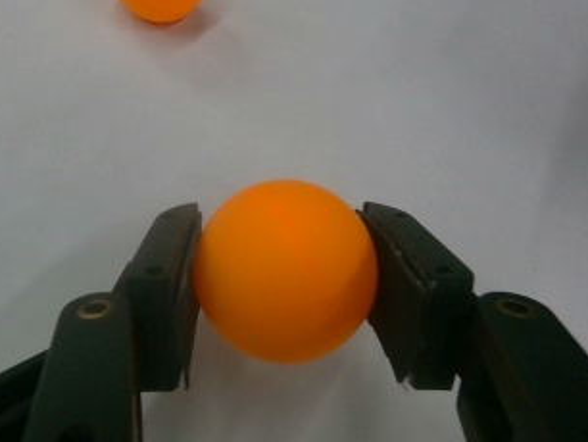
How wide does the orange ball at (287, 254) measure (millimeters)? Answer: The width across the orange ball at (287, 254) works out to 33 millimeters.
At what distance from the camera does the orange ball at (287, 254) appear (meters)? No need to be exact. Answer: Relative to the camera, the orange ball at (287, 254) sits at a depth of 0.07 meters.
